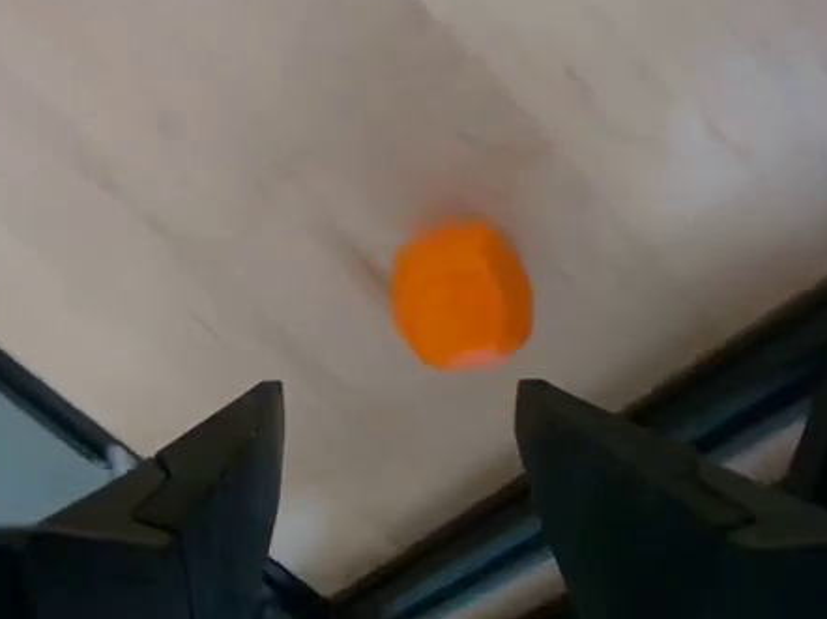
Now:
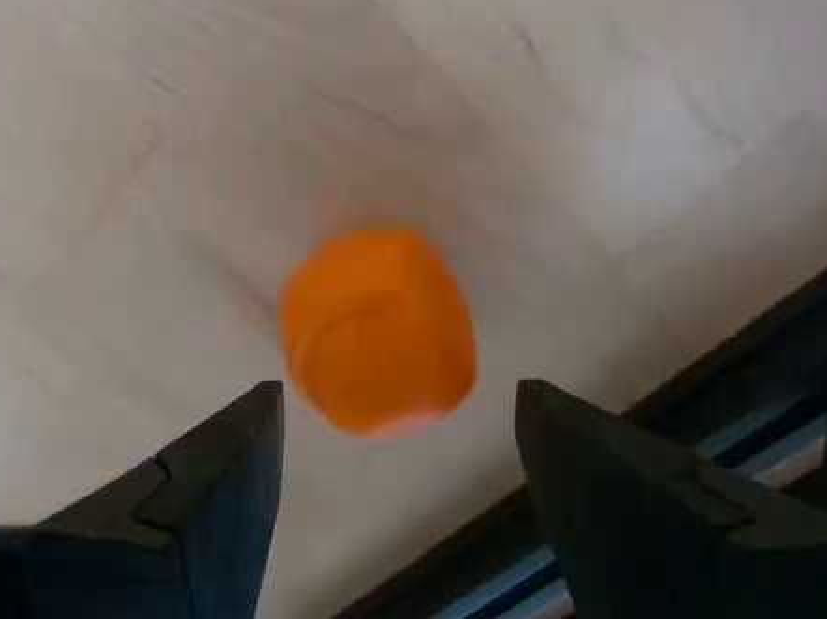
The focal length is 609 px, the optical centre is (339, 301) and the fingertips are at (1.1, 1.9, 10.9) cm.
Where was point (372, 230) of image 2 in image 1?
[459, 221]
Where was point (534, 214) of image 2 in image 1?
[587, 212]
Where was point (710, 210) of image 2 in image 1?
[735, 215]
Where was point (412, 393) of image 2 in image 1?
[482, 341]
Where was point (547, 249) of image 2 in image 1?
[597, 241]
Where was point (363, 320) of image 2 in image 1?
[449, 283]
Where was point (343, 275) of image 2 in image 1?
[434, 248]
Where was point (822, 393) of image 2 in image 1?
[817, 374]
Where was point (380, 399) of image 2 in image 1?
[458, 343]
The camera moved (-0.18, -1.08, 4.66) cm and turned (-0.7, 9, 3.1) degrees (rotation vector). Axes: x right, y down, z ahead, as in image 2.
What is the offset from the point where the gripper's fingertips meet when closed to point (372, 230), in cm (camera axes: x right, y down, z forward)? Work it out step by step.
Match in image 1: (459, 221)
Lens distortion: small
Without the rotation = (459, 221) rotated by (0.7, -9, -3.1) degrees = (357, 211)
Parallax in y = 211 - 230 = -19 px
Pixels from centre = 211 - 301 = -90 px
Depth = (focal length · move down - pixels from centre · move ahead) / parallax = (609 · (-1.08) - (-90) · 4.66) / (-19) = (-657.72 - (-419.4)) / (-19) = -238.32 / (-19) = 12.5 cm
Right of the camera = (x - centre x) · depth / focal length = (372 - 339) · 12.5 / 609 = 0.7 cm
Down from the camera = (y - centre y) · depth / focal length = (230 - 301) · 12.5 / 609 = -1.5 cm
Offset = (right, down, depth) - fingertips = (0.7, -1.5, 12.5) - (1.1, 1.9, 10.9) = (-0.4, -3.4, 1.6) cm
Would closing now pinch that exact spot? no
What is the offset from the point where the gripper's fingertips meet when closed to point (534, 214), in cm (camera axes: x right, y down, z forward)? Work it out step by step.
Match in image 1: (587, 212)
Lens distortion: small
Without the rotation = (587, 212) rotated by (0.7, -9, -3.1) degrees = (477, 199)
Parallax in x = 477 - 534 = -57 px
Pixels from centre = 477 - 339 = 138 px
Depth = (focal length · move right - pixels from centre · move ahead) / parallax = (609 · (-0.18) - 138 · 4.66) / (-57) = (-109.62 - 643.08) / (-57) = -752.7 / (-57) = 13.2 cm
Right of the camera = (x - centre x) · depth / focal length = (534 - 339) · 13.2 / 609 = 4.2 cm
Down from the camera = (y - centre y) · depth / focal length = (214 - 301) · 13.2 / 609 = -1.9 cm
Offset = (right, down, depth) - fingertips = (4.2, -1.9, 13.2) - (1.1, 1.9, 10.9) = (3.1, -3.8, 2.3) cm
Would closing now pinch that exact spot? no
